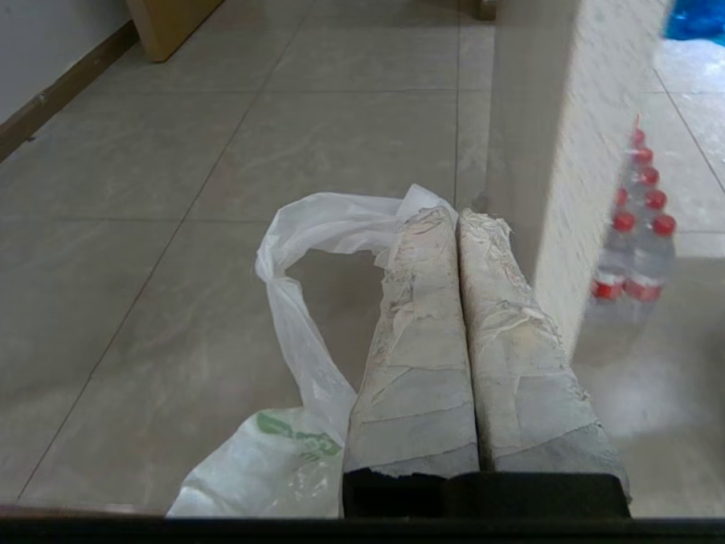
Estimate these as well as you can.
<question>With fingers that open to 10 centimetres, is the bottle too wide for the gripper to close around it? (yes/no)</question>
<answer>no</answer>
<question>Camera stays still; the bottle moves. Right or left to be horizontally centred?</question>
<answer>left</answer>
